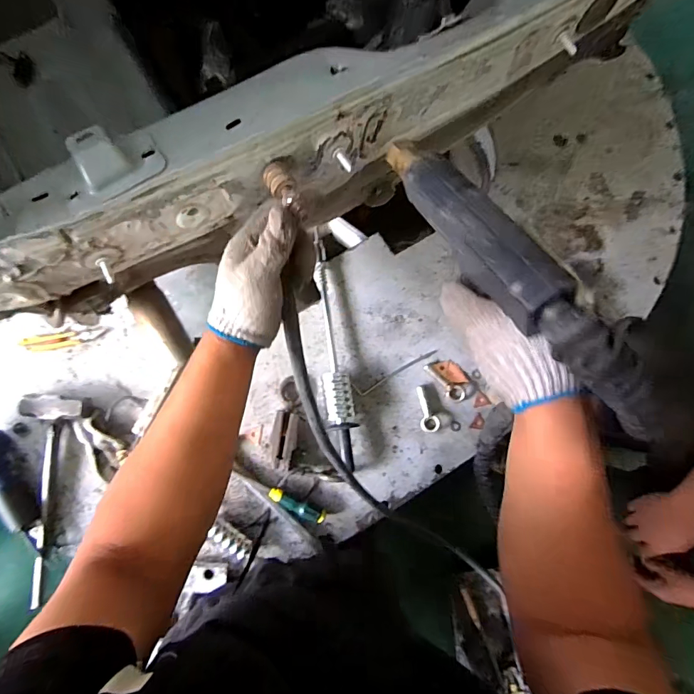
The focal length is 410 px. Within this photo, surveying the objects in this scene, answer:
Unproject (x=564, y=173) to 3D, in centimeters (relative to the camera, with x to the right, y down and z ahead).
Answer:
(54.7, -43.8, 107.4)

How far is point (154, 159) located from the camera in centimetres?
34.5

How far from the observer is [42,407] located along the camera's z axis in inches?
33.71

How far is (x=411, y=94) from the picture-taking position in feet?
1.270

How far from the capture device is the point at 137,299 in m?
0.649

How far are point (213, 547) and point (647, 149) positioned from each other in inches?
56.47

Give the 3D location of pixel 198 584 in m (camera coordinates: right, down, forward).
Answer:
(-0.309, 0.493, 0.843)

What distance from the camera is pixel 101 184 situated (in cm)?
33.7

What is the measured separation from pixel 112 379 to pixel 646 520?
1.055 metres

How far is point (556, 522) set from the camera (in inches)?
12.84

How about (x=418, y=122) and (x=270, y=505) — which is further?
(x=270, y=505)

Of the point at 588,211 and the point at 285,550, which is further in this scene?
the point at 588,211

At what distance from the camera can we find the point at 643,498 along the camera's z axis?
0.682 metres

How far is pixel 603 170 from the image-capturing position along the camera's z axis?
1.085 metres

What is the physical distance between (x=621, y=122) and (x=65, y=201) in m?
1.291

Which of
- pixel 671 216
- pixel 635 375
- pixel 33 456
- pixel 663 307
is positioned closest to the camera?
pixel 635 375

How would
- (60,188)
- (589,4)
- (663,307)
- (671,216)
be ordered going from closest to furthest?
(60,188)
(589,4)
(671,216)
(663,307)

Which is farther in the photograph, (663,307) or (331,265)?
(663,307)

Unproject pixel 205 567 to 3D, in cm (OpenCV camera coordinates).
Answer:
(-30.6, 47.6, 87.5)

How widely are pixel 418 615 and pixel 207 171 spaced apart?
1453 millimetres

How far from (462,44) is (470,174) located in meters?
0.948

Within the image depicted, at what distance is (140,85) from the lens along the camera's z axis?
1.784 ft

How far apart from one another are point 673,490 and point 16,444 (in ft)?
4.061
